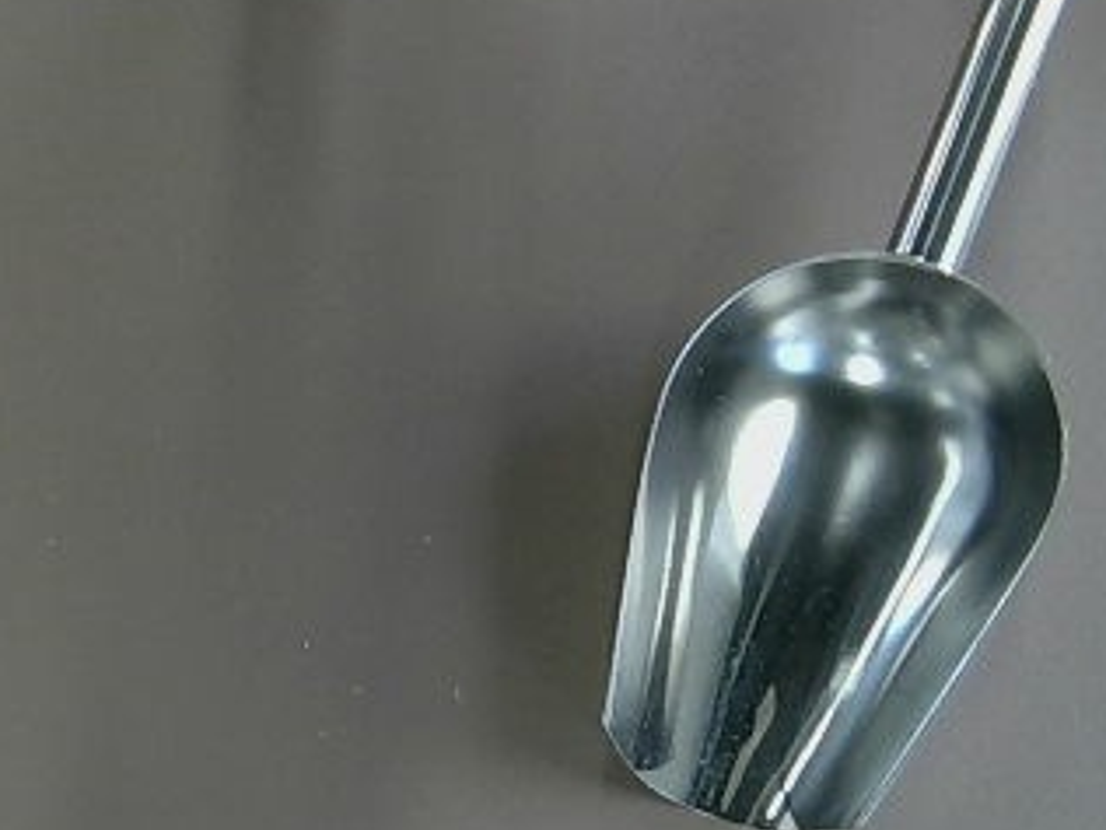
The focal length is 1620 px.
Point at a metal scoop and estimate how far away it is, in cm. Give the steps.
Position in the image: (859, 432)
Endpoints: (755, 284), (1062, 437)
Size in the image = sqrt((1062 - 755)^2 + (437 - 284)^2) = 343 px
Actual size ≈ 8.2 cm
Distance = focal length * actual size / size in the image = 1620 * 8.2 / 343 = 38.7 cm
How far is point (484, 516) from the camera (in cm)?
44.4
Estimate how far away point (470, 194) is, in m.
0.45
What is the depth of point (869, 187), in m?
0.44
